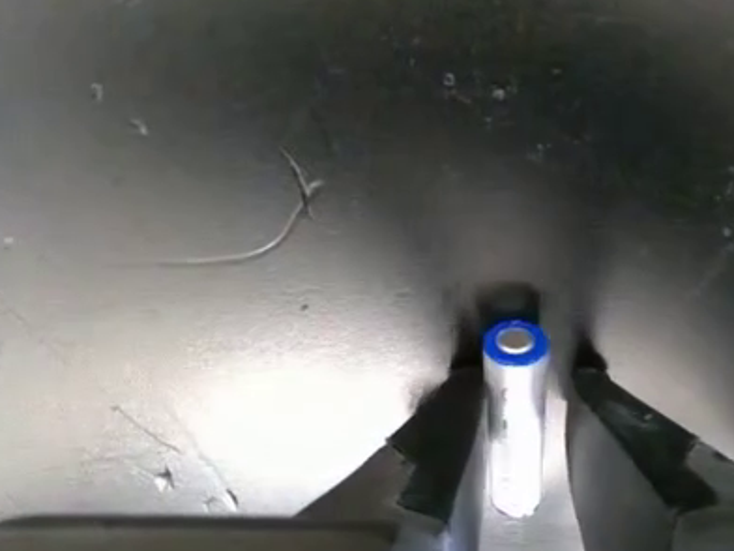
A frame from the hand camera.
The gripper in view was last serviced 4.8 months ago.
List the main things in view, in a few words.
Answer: Battery, dark gripper fingers, scuffed grey surface
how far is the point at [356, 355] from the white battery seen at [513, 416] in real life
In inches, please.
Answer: Straight line: 1.1 inches.
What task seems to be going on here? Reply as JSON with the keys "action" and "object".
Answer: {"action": "grasping", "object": "battery"}
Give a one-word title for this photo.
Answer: Gripping
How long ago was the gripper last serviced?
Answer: The gripper was last serviced 4.8 months ago.
